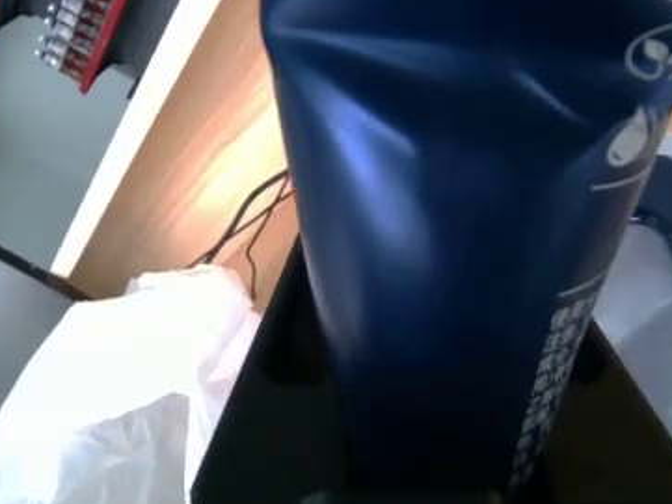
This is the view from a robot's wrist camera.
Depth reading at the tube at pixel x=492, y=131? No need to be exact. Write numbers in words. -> five centimetres
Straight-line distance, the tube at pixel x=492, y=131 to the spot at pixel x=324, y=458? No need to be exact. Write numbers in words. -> four centimetres
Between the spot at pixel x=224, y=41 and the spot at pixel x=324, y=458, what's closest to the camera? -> the spot at pixel x=324, y=458
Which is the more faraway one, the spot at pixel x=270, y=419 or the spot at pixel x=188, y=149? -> the spot at pixel x=188, y=149
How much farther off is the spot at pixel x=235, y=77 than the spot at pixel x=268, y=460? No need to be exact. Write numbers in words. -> forty-seven centimetres
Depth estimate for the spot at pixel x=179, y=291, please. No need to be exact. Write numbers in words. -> twenty-nine centimetres
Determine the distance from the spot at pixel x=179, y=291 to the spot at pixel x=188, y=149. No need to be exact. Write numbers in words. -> thirty-eight centimetres
